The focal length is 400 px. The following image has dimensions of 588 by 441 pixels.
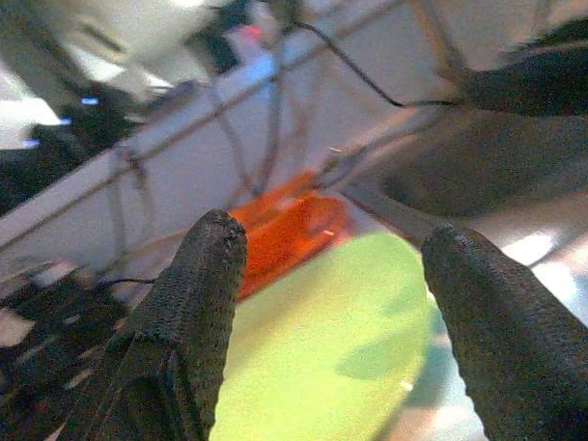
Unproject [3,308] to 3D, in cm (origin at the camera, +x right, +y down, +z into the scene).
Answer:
(-40.7, 12.3, 55.0)

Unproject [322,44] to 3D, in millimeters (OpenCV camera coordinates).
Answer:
(44, -270, 599)

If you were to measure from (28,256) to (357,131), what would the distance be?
1.928 feet

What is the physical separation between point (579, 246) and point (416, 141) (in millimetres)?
422

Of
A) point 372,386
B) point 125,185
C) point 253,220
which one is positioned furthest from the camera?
point 125,185

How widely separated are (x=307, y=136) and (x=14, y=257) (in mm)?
527

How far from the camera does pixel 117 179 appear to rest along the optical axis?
0.624 metres

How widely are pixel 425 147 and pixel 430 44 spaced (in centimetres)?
18.7

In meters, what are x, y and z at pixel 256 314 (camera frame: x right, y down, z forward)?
(-0.034, 0.084, 0.351)

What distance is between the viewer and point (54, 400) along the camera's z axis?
0.398m

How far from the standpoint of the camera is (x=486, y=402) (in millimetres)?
73

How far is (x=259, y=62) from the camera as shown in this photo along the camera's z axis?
0.598 metres

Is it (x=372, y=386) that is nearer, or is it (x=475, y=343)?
(x=475, y=343)

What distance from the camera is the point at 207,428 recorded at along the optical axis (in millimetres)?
73

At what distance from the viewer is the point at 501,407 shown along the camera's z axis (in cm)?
6.8

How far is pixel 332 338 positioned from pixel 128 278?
486mm

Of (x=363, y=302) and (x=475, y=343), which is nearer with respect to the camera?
(x=475, y=343)

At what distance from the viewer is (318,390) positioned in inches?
8.68

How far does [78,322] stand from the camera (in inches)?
22.51

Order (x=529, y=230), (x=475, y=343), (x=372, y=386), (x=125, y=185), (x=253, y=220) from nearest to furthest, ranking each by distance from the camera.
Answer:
(x=475, y=343) → (x=372, y=386) → (x=529, y=230) → (x=253, y=220) → (x=125, y=185)

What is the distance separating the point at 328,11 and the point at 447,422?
0.576 meters

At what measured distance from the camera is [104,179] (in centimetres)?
61.9
